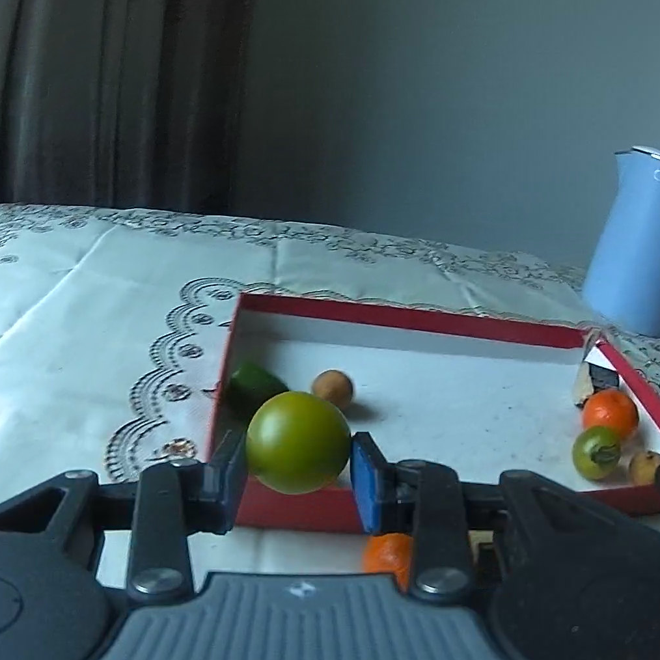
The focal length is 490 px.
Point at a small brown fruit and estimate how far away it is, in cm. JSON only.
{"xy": [331, 385], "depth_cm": 28.2}
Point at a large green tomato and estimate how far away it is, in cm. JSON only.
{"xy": [299, 438], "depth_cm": 13.5}
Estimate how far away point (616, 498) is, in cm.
20.8
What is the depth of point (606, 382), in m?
0.311
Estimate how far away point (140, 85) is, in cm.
86.7
